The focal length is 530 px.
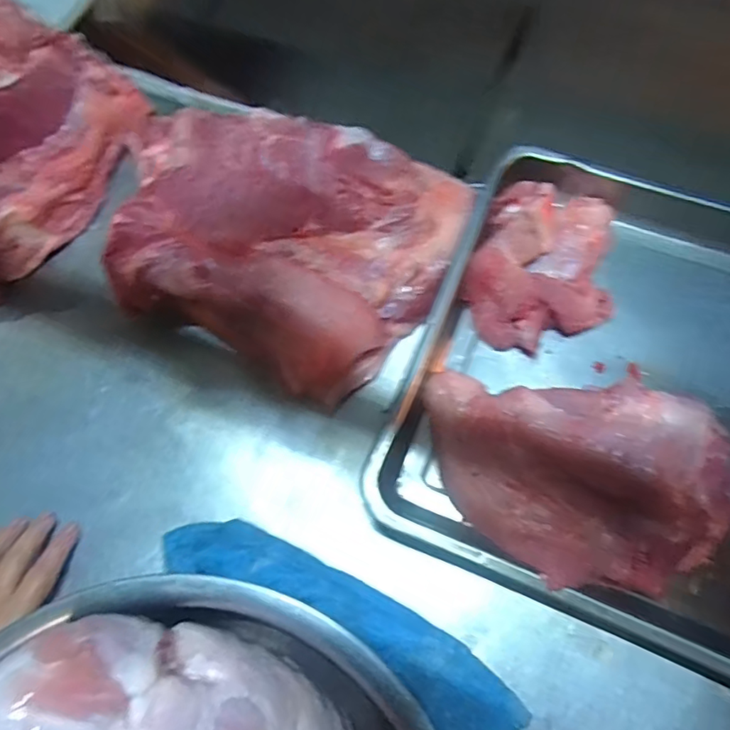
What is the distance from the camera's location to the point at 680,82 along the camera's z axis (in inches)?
49.68

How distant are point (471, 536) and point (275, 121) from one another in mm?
432

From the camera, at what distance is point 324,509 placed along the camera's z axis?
476 millimetres

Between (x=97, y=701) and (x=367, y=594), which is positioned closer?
(x=97, y=701)

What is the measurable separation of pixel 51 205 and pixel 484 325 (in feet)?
1.477

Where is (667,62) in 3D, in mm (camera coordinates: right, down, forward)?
(715, -715, 1259)

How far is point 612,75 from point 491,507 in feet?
4.354

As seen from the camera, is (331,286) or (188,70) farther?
(188,70)

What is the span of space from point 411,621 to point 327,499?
12.2cm

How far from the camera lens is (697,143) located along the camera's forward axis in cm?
128.5

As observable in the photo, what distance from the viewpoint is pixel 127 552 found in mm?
460

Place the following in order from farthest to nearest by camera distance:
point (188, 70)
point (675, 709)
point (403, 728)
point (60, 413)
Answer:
point (188, 70)
point (60, 413)
point (675, 709)
point (403, 728)

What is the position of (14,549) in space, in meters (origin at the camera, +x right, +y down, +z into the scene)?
(-0.295, 0.156, 0.450)

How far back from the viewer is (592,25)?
50.42 inches

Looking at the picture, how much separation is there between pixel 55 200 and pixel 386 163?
13.28 inches

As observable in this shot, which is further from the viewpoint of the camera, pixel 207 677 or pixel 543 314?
pixel 543 314

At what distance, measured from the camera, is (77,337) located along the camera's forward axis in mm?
540

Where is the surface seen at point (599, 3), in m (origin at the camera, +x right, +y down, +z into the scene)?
(0.551, -0.848, 1.253)

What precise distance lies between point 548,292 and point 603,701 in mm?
334

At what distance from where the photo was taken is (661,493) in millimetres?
409

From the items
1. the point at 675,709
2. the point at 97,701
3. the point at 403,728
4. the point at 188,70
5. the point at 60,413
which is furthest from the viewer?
the point at 188,70

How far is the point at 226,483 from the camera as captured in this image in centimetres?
48.2

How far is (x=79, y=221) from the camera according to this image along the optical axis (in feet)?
1.859
